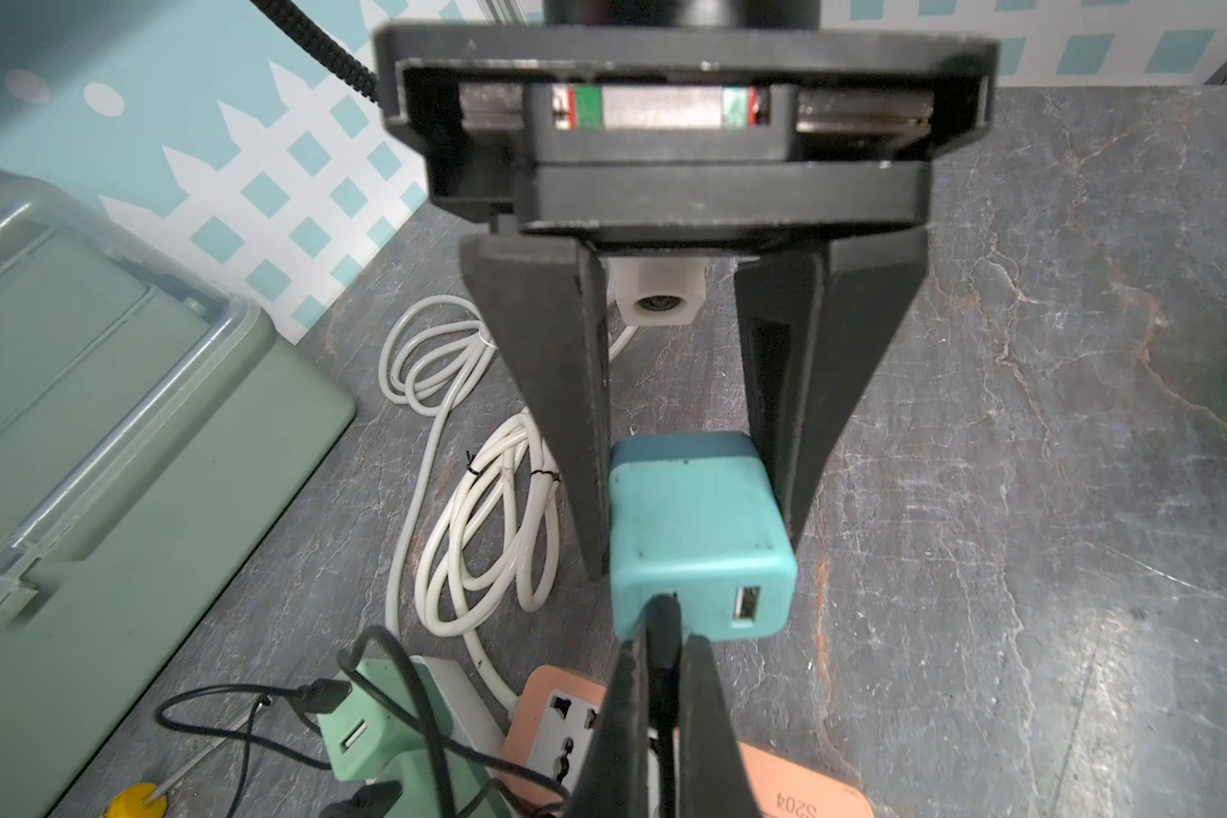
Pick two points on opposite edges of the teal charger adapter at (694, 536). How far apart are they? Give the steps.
Physical span ≈ 3.9 cm
Edge pixels: (610, 540), (786, 533)
Apparent span = sqrt((786 - 610)^2 + (540 - 533)^2) = 176 px
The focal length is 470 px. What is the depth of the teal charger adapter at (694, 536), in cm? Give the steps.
Depth = focal length * physical span / apparent span = 470 * 3.9 / 176 = 10.4 cm
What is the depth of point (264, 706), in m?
0.295
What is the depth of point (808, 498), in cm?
11.1
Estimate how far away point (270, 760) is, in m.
0.278
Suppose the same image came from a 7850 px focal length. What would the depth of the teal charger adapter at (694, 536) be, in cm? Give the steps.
Depth = focal length * physical span / apparent span = 7850 * 3.9 / 176 = 173.9 cm
